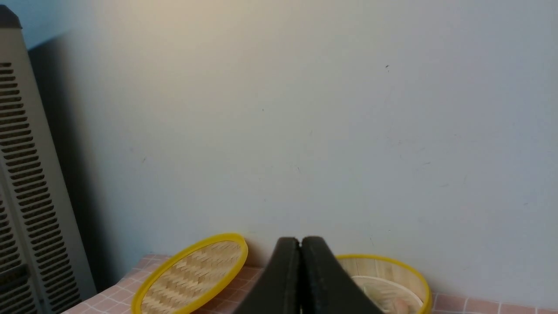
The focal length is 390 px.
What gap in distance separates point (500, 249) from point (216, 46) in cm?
56.7

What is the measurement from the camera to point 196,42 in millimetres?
720

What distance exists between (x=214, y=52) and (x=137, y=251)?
1.908ft

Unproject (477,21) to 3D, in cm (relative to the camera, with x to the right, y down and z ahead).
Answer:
(23.9, -18.0, 50.0)

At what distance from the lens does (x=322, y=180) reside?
27.19 inches

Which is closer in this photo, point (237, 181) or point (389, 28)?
point (389, 28)

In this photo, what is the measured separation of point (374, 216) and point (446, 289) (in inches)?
6.39

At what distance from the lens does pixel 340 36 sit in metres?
0.593

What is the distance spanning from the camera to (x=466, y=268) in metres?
0.623

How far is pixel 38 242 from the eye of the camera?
35.25 inches

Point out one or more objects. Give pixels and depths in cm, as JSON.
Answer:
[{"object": "basket", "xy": [392, 263], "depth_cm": 67.4}, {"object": "grey slatted panel", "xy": [25, 175], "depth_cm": 87.5}]

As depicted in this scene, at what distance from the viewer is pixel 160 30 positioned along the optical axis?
2.467ft

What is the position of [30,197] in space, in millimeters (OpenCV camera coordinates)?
(-571, 74, 884)

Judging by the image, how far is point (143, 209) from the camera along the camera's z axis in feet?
3.121

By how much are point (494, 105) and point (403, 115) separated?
11.9cm

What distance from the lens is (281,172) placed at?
2.383 ft

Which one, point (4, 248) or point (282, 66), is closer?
point (282, 66)
